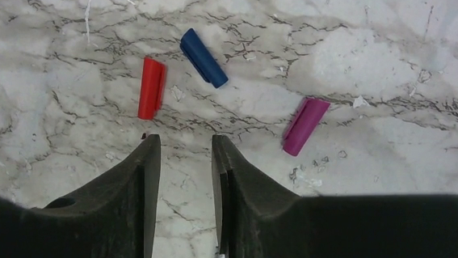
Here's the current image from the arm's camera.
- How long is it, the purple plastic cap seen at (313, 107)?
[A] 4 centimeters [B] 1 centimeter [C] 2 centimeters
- [A] 4 centimeters
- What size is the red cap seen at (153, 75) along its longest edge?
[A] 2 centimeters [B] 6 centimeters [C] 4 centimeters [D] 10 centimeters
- [C] 4 centimeters
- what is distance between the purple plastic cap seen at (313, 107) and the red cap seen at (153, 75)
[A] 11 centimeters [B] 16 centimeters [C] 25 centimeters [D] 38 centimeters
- [A] 11 centimeters
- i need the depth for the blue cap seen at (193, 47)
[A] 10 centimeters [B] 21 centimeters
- [B] 21 centimeters
